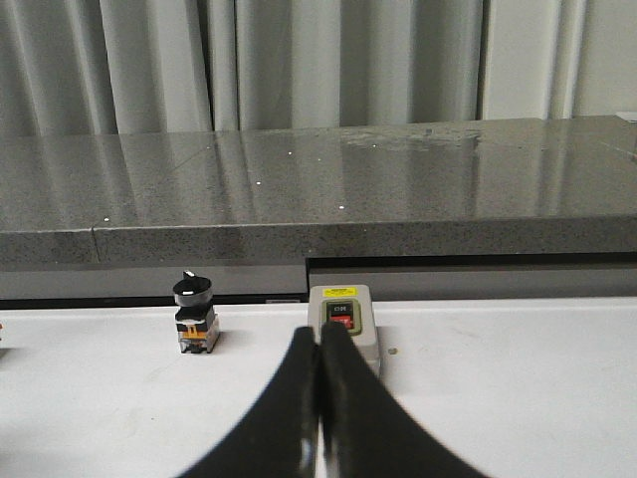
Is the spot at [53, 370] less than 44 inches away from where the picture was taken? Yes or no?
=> yes
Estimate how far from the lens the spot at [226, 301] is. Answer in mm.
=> 558 millimetres
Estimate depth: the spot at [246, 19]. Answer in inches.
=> 39.5 inches
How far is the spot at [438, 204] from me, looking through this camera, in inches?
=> 21.8 inches
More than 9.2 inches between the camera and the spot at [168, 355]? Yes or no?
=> yes
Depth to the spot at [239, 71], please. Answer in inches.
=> 41.2 inches
